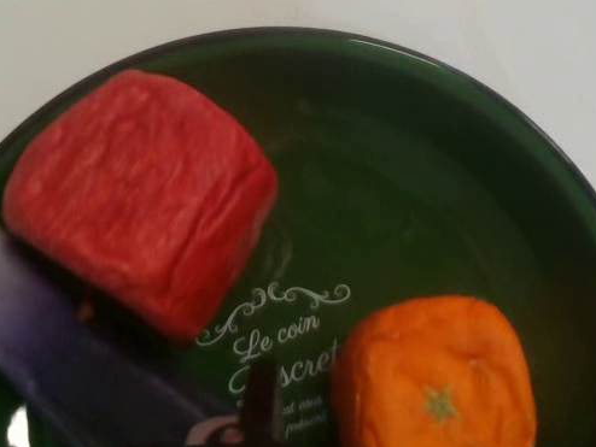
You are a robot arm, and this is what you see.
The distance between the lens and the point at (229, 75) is 0.239 m.
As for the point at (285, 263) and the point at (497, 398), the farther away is the point at (285, 263).
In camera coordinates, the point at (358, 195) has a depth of 0.247 m.
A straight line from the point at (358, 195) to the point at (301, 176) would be 0.021 m long.
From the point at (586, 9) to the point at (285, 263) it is 0.142 m.
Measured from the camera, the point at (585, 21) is 0.264 m away.
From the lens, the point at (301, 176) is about 0.250 m away.
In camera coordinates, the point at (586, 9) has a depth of 0.266 m.
